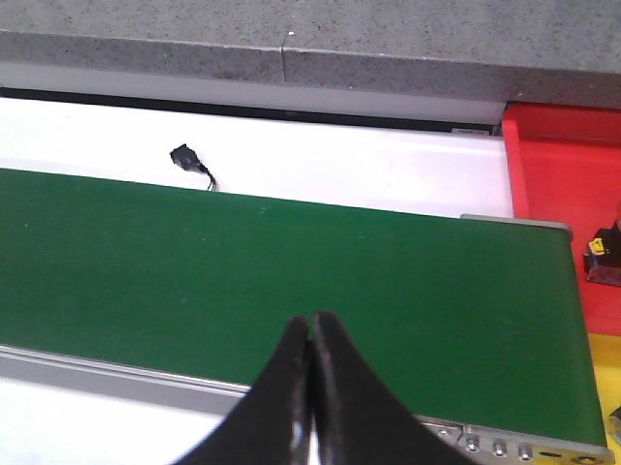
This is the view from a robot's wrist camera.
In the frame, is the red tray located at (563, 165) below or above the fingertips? above
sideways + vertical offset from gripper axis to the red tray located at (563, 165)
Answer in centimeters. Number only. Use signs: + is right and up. (24.7, -4.4)
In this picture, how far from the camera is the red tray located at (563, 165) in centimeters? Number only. 47.6
